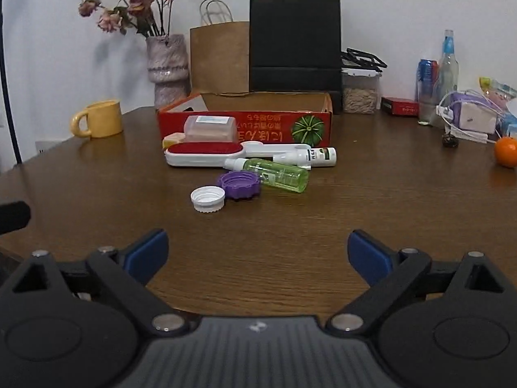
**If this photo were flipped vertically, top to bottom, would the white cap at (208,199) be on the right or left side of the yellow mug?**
right

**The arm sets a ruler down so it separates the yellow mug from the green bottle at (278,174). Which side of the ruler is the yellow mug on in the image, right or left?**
left

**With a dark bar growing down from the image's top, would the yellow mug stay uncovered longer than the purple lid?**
no

